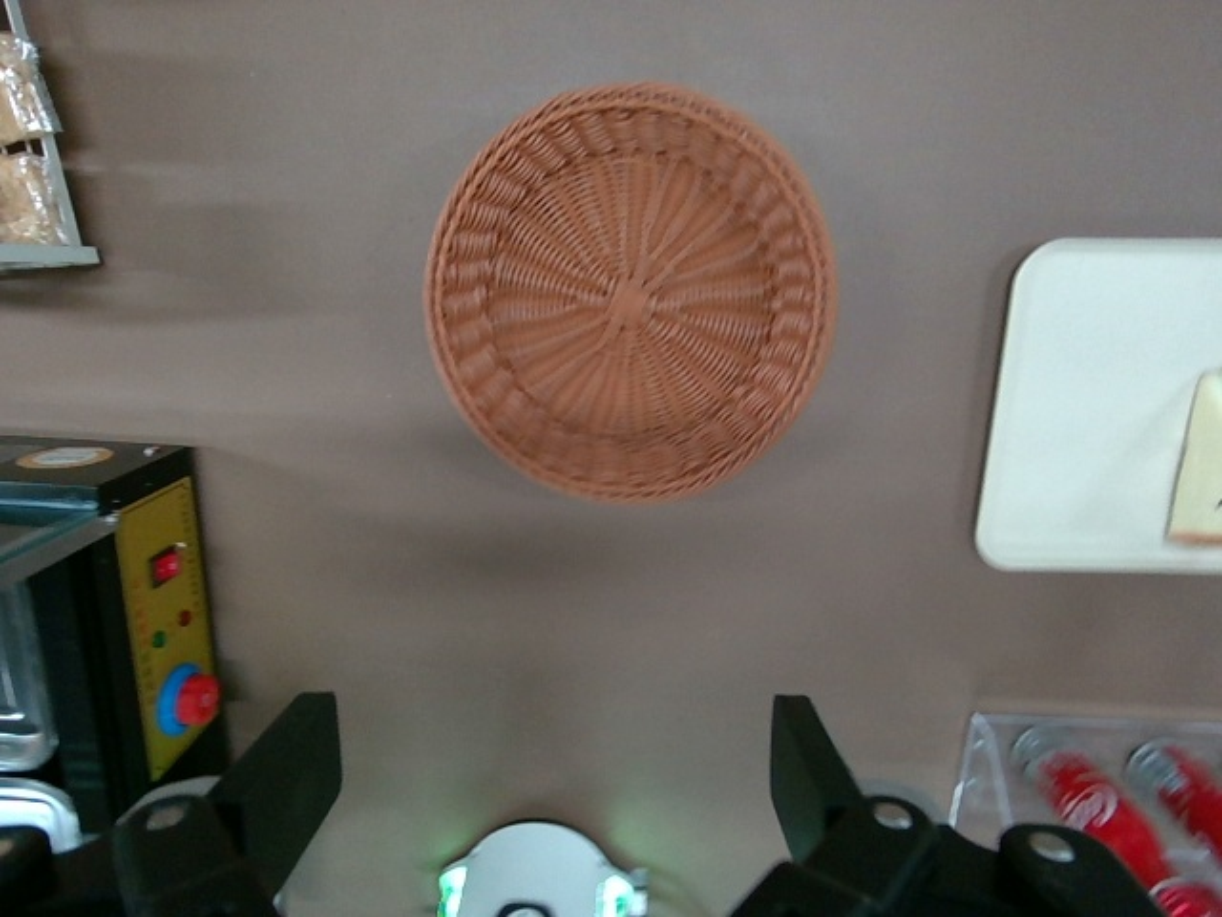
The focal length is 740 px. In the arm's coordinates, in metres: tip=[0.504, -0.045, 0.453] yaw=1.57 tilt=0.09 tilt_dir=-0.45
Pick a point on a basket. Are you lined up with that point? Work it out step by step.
Basket: pixel (631, 287)
Going straight down, the gripper lands at: (620, 396)
Error right in the picture ~ 0.009 m
Error up in the picture ~ 0.085 m
Picture right, in the arm's axes = (cos(yaw), sin(yaw)) = (cos(1.57), sin(1.57)) = (0.001, 1.000)
Picture up, in the arm's axes = (-sin(yaw), cos(yaw)) = (-1.000, 0.001)
Move = error right * picture right + error up * picture up = 0.009 * (0.001, 1.000) + 0.085 * (-1.000, 0.001) = (-0.085, 0.009) m
New position = tip + move = (0.504, -0.045) + (-0.085, 0.009) = (0.419, -0.036) m
Distance to move = sqrt((-0.085)**2 + 0.009**2) = 0.085 m
Lined up (within 0.02 m)? 0.085 >= 0.02, so no
